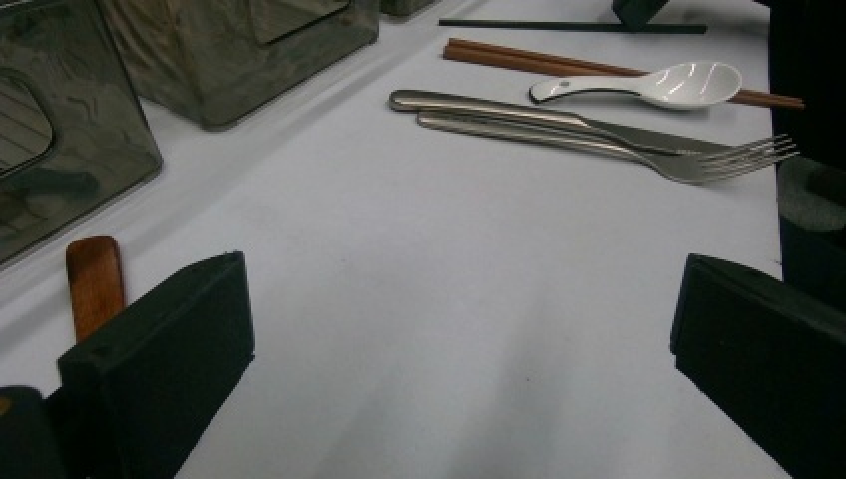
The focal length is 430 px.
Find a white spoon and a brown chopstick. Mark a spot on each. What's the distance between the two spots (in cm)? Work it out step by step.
White spoon: at (691, 84), depth ≈ 27.5 cm
Brown chopstick: at (461, 50), depth ≈ 29.7 cm
Difference in the image plane ≈ 14.8 cm
Depth difference = 29.7 − 27.5 = 2.2 cm
Total distance = √(difference in the image plane² + depth difference²) = √(14.8² + 2.2²) = 15.0 cm
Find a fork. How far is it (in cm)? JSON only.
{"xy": [729, 162], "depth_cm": 23.2}
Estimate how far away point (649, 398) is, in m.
0.148
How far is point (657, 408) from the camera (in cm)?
14.6
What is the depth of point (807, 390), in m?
0.061
